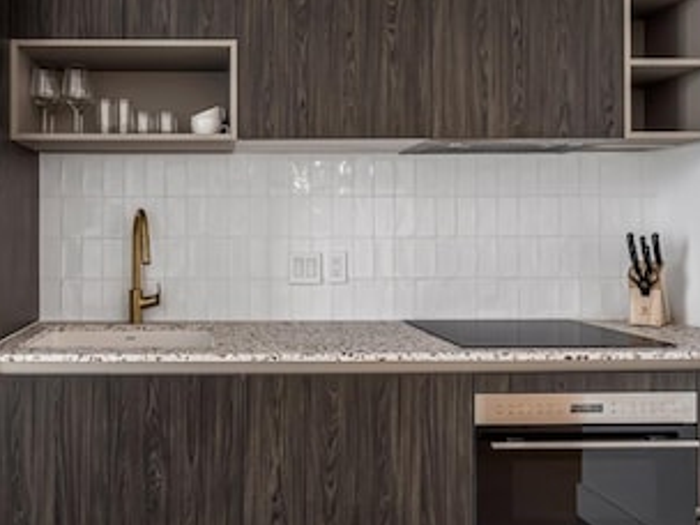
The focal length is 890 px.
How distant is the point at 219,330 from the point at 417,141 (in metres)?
0.84

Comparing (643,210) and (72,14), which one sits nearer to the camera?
(72,14)

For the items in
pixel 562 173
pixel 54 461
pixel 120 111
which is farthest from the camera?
pixel 562 173

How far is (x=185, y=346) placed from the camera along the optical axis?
7.68 feet

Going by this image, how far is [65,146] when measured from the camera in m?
2.60

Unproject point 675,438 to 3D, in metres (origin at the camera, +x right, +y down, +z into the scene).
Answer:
(0.82, 0.45, 2.43)

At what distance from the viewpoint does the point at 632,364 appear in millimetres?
2396

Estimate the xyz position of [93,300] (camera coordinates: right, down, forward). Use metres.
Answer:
(-0.86, 0.13, 2.88)

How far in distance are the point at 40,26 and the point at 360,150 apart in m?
1.09

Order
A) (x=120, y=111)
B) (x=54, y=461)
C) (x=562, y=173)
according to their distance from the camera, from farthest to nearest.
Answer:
(x=562, y=173) → (x=120, y=111) → (x=54, y=461)

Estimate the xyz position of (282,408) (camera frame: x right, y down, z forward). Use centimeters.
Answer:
(-18, 37, 228)

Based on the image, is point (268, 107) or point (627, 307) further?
point (627, 307)

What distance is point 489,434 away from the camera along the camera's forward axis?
2.37 metres

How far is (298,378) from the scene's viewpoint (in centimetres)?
229

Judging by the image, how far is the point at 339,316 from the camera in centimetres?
301

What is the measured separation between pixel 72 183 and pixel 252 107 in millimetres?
738

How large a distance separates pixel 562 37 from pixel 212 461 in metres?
1.57

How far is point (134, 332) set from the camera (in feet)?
8.91

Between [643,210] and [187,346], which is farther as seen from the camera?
[643,210]

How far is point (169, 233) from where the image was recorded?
9.55ft

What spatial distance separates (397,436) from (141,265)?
1048 mm

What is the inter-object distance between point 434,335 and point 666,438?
0.65 metres

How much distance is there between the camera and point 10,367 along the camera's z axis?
2.15m
